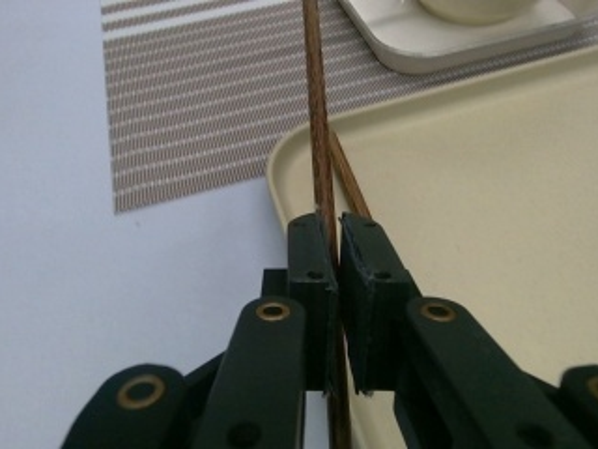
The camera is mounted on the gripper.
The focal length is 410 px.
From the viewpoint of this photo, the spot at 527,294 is 0.167 m away.
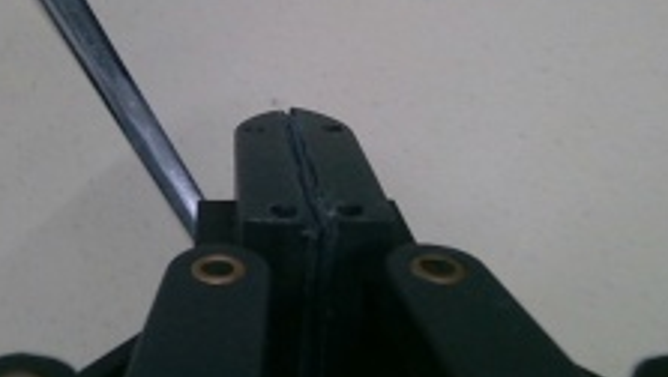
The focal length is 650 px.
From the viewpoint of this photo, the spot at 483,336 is 0.066 m away.
